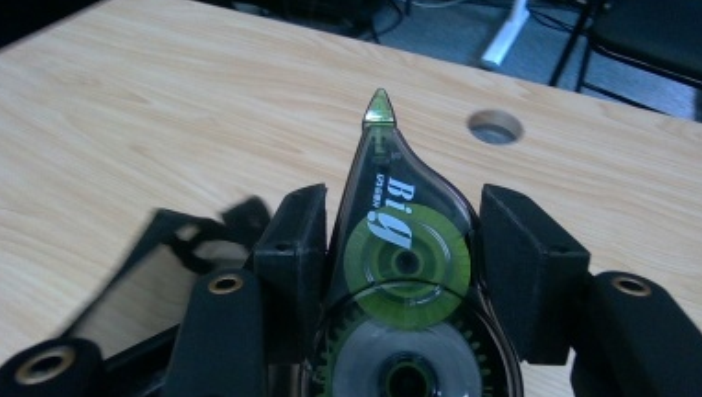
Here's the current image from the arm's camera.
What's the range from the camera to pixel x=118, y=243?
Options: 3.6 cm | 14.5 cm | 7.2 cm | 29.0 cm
29.0 cm
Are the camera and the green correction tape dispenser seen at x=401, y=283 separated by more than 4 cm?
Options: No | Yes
Yes
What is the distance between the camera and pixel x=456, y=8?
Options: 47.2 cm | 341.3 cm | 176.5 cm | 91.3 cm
176.5 cm
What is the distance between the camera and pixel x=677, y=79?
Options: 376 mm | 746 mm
746 mm
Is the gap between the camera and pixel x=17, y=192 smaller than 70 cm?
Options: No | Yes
Yes
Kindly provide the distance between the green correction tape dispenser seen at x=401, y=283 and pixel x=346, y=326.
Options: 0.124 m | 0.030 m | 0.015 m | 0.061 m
0.015 m
